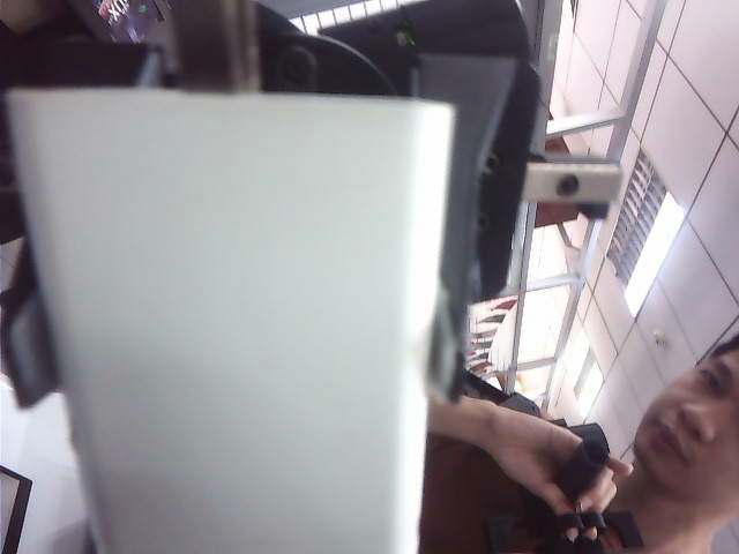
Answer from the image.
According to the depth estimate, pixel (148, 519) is 84 mm from the camera.
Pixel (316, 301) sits 76 mm from the camera.
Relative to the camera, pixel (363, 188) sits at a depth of 72 mm.
